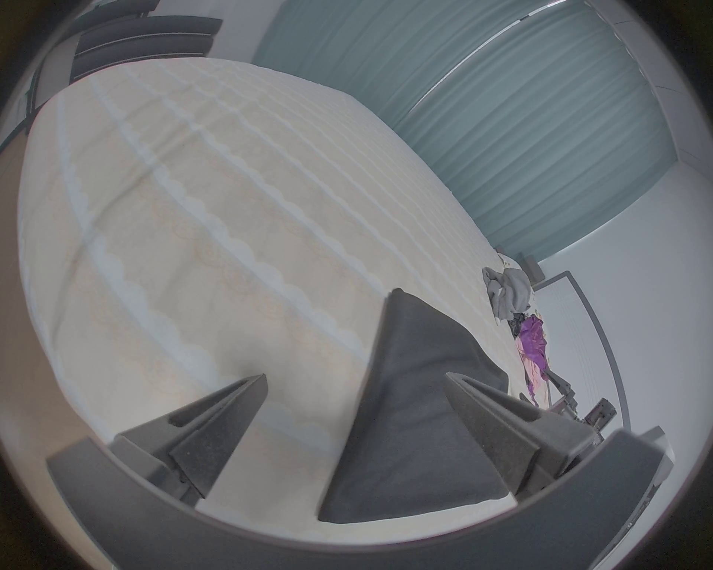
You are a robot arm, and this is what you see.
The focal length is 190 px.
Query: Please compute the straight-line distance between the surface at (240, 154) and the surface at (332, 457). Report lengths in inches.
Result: 12in.
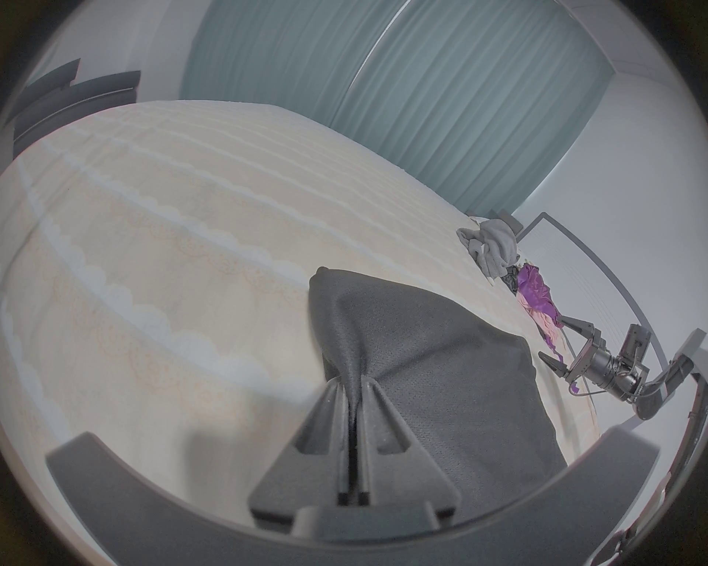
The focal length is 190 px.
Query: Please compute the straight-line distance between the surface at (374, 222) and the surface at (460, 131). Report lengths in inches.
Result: 59in.
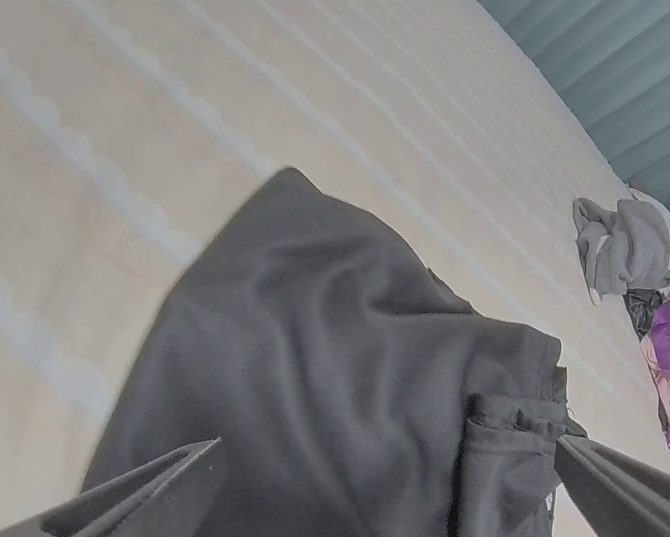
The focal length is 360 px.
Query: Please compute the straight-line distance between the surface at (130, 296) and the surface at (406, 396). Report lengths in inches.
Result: 6in.
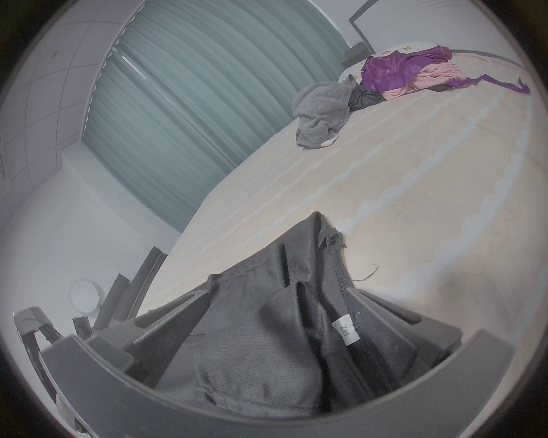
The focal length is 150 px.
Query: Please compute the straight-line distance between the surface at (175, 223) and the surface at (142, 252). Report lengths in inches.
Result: 29in.
